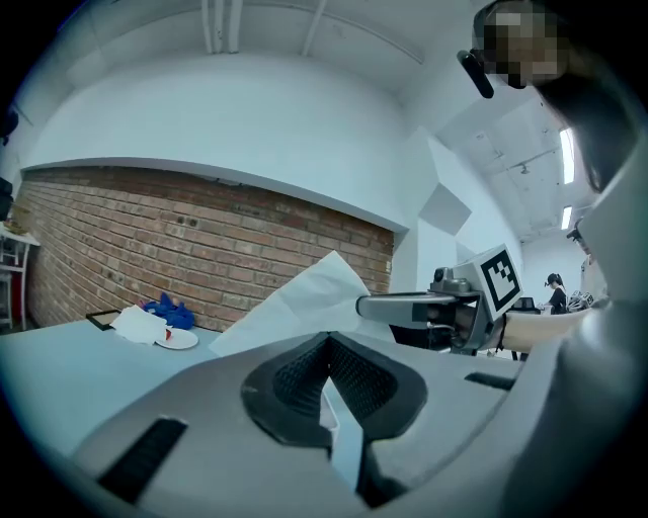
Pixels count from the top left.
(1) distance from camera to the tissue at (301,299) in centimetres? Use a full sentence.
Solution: In camera coordinates, the tissue at (301,299) has a depth of 15.5 cm.
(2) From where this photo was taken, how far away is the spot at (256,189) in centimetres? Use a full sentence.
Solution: The distance from the camera to the spot at (256,189) is 67.9 cm.
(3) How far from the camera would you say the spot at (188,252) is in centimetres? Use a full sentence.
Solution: The spot at (188,252) appears at a camera distance of 54.6 cm.
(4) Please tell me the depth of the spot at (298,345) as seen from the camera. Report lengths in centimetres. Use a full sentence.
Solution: By my estimate, the spot at (298,345) is 8.6 cm from the camera.
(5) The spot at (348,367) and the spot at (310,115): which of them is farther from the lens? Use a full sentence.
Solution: Seen from the camera, of the spot at (348,367) and the spot at (310,115) the further one is the spot at (310,115).
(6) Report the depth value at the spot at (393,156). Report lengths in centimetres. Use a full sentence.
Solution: The distance between the lens and the spot at (393,156) is 85.0 cm.
